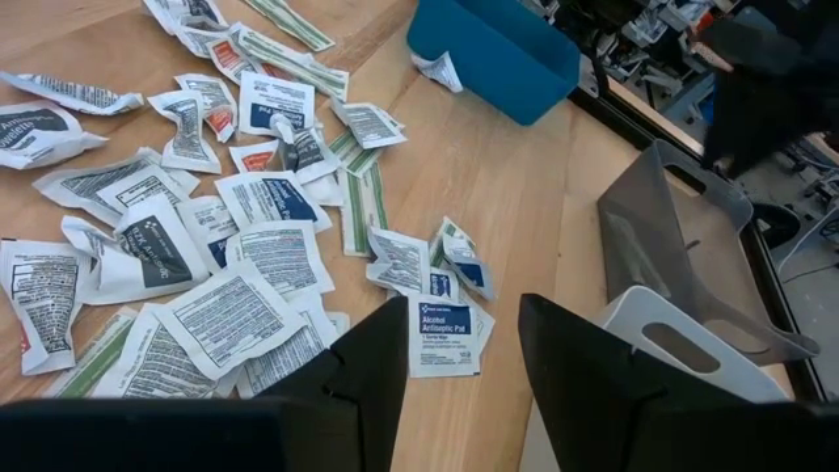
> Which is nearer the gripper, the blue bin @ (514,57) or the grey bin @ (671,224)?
grey bin
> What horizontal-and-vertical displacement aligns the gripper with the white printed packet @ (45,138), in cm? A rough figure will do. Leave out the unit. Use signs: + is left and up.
20, 3
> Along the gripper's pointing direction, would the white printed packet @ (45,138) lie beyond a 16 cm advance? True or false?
false
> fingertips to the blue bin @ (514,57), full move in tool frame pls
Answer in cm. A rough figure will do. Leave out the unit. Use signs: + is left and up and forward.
-8, 8, 36
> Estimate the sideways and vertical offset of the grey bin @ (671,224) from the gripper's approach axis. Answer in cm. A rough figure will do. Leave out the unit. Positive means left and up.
-18, -5
